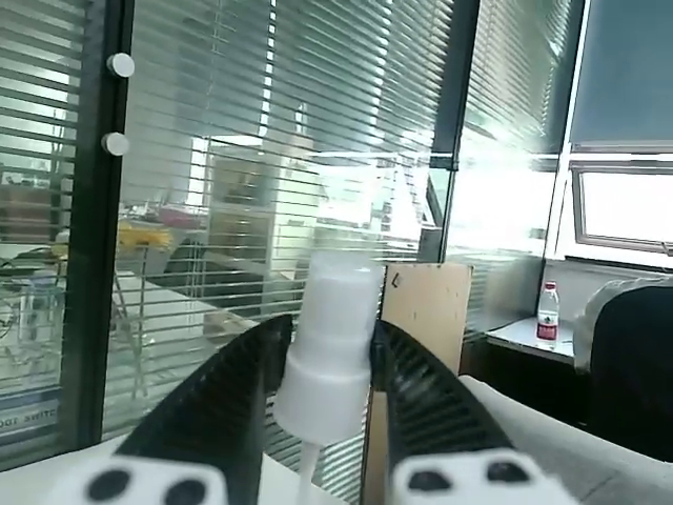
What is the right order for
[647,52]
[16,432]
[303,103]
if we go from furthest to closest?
[647,52]
[303,103]
[16,432]

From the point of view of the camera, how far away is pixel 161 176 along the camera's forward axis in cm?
70.5

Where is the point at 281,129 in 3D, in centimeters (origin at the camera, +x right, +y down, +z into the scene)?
(-11.5, -22.3, 85.9)

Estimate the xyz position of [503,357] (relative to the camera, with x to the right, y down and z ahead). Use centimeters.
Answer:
(58.8, 38.7, 176.4)

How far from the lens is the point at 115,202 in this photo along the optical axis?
0.650 metres

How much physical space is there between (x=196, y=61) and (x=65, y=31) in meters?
0.182

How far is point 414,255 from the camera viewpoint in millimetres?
1267

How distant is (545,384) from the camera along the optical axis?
1.707 metres

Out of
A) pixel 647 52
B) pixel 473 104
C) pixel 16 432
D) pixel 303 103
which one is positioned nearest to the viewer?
pixel 16 432

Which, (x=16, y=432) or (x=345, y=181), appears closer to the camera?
(x=16, y=432)

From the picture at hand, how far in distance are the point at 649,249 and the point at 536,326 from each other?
0.558 m

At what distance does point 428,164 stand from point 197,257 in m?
0.692

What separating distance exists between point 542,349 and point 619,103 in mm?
1064

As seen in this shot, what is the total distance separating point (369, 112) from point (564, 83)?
3.820 feet

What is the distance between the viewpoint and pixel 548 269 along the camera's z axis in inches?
81.54

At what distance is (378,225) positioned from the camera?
1131 mm

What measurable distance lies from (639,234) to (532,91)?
0.772 m

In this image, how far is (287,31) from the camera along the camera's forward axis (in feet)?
2.741

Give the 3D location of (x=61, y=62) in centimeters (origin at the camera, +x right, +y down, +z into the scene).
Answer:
(-34.3, -23.0, 57.4)

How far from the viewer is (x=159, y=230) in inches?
28.43

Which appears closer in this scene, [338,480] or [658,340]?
[658,340]

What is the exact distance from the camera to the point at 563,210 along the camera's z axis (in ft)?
6.754

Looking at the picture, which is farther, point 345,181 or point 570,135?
point 570,135
